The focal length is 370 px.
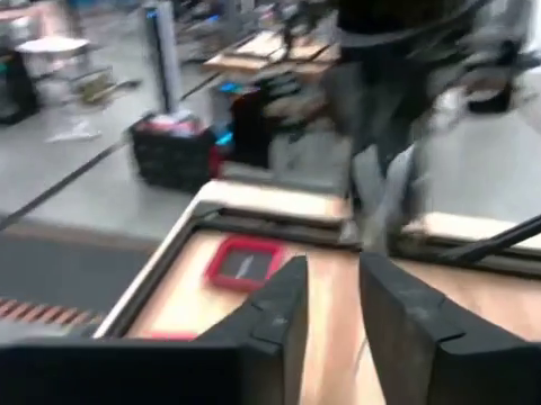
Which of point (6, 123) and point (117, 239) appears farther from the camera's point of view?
point (6, 123)

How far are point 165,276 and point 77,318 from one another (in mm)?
1151

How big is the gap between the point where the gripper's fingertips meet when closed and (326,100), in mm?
173

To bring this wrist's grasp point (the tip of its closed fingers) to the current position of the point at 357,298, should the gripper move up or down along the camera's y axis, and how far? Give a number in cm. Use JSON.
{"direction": "down", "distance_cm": 13.7}

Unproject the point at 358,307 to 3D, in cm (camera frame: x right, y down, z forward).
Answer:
(14.1, 16.7, 56.8)

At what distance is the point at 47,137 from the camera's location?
3.132 m

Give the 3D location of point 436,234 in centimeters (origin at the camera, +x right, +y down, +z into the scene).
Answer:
(32.7, 6.3, 69.2)

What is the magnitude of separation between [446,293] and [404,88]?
1.575ft

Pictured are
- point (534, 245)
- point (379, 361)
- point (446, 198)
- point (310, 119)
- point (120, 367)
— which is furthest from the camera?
point (446, 198)

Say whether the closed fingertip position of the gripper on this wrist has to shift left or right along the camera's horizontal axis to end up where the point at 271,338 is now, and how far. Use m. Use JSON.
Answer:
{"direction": "left", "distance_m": 0.019}

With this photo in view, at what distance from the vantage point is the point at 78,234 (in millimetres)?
2034

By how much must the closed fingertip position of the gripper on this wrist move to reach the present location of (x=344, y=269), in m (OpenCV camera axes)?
(0.114, 0.100, 0.535)

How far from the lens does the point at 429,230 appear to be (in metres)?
0.712

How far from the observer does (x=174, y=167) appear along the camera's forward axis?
2287 mm

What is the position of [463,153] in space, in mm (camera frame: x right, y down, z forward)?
(1592, -404, 2878)

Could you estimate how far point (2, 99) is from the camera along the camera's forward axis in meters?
3.291

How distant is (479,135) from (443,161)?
765 mm

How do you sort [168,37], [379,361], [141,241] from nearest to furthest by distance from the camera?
[379,361] < [141,241] < [168,37]

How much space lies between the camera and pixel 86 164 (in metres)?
2.736

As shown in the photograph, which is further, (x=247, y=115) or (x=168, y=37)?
(x=168, y=37)

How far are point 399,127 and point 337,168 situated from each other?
239.8 centimetres

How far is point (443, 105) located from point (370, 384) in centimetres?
36.7

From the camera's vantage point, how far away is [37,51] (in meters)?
2.903

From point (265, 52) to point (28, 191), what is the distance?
5.657 feet

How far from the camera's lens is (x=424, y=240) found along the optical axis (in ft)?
2.240

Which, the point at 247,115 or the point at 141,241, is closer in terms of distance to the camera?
the point at 141,241

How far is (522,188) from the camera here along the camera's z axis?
243.1cm
